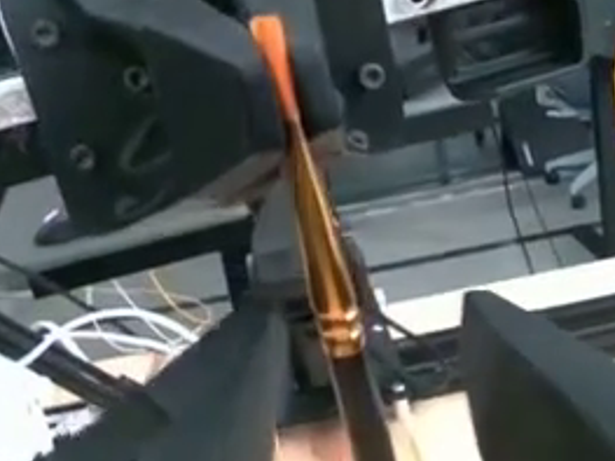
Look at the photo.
### How far off is point (x=202, y=244) from whoever took this picture? Roughly is fine. Write numbers in words.
One thousand thirty-two millimetres

### Point (x=220, y=401) — depth? Roughly is fine. Write numbers in words.
Seventy-three millimetres

### Using depth, how far is point (x=213, y=377) from point (x=5, y=457)? Roughly is fine. Write numbers in words.
Four hundred seventy-eight millimetres

### Farther one, point (x=242, y=66) or point (x=5, y=457)?
Point (x=5, y=457)

### How far is point (x=202, y=244) located from point (x=242, y=66)? Roughly is fine. Write numbers in words.
Nine hundred thirty-five millimetres

